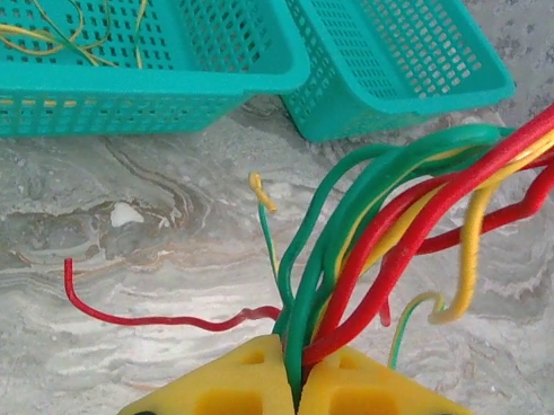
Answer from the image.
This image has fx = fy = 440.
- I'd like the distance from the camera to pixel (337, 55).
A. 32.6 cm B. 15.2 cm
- A
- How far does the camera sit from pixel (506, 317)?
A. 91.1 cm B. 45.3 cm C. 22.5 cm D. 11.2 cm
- B
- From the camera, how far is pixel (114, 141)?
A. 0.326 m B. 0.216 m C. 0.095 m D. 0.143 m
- A
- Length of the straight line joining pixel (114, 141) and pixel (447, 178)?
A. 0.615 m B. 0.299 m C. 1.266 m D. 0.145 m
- B
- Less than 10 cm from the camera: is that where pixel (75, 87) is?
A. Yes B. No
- B
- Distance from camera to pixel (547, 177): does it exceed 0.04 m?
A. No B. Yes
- B
